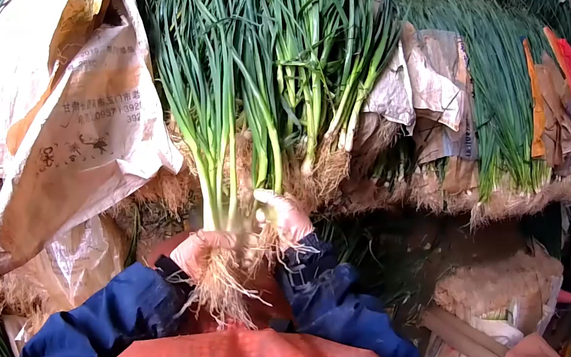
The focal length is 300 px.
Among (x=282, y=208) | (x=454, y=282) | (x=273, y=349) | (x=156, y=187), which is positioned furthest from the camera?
(x=454, y=282)

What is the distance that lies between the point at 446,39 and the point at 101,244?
5.104 feet

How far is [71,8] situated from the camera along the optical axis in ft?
1.540

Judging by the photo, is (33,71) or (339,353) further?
(33,71)

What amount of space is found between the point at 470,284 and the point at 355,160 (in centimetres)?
126.5

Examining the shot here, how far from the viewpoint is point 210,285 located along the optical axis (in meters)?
0.353

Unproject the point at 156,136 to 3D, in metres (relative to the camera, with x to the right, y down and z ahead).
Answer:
(-0.277, -0.089, 0.610)

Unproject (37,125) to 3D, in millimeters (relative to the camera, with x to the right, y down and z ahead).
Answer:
(-448, -87, 407)

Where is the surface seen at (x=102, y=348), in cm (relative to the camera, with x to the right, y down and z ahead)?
(-18.2, 18.5, 23.7)

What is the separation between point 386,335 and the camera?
0.973ft

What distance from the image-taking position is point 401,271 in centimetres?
142.2

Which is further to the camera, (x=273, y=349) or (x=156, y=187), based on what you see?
(x=156, y=187)

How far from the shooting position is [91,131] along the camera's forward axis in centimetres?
54.4

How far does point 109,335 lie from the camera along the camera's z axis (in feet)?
0.837

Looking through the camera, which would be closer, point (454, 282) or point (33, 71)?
point (33, 71)

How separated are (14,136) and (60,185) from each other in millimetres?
140

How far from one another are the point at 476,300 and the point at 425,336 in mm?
497

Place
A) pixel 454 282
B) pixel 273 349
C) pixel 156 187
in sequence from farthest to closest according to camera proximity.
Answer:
pixel 454 282, pixel 156 187, pixel 273 349

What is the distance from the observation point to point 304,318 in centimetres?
37.2

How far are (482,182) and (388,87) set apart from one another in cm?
55.3

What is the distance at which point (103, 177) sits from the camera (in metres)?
0.555

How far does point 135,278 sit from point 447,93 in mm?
842

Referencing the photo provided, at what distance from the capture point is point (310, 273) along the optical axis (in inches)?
15.82
